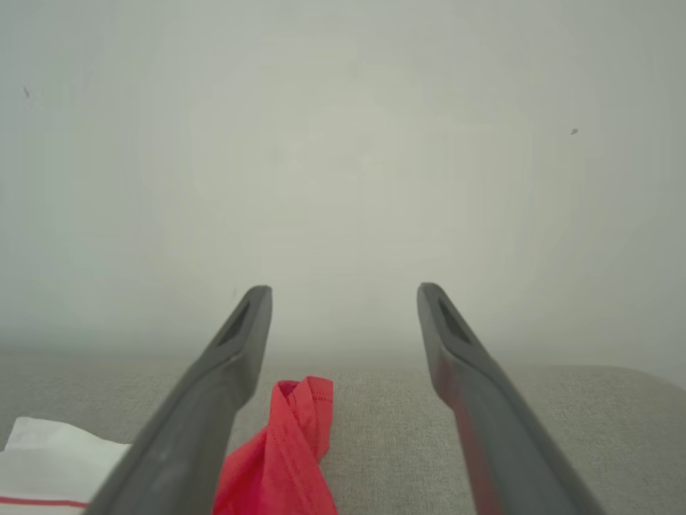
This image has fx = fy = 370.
Operator: How much distance separates the camera from the spot at (368, 80)? (Unit: cm)
Robot: 38.0
Operator: For the spot at (555, 174) and the spot at (420, 493), whose distance to the camera is larger?
Robot: spot at (555, 174)
Operator: What's the z-distance of the spot at (189, 150) from the camera? (Unit: cm)
Robot: 41.8
